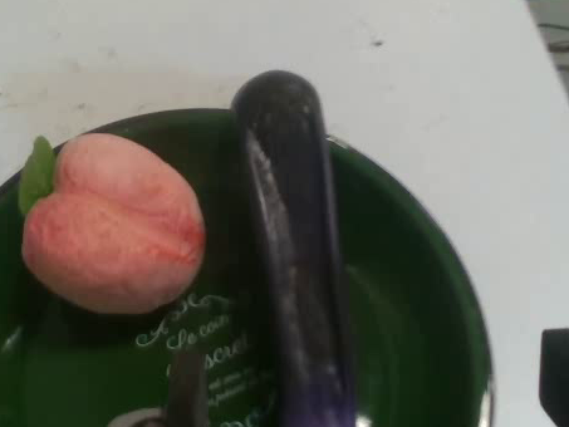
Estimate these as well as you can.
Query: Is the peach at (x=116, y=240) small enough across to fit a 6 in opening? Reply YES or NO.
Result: YES.
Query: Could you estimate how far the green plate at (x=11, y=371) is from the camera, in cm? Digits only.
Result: 31
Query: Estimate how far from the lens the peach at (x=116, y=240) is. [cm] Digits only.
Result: 29
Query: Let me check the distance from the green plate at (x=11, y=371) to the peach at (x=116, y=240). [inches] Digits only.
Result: 3
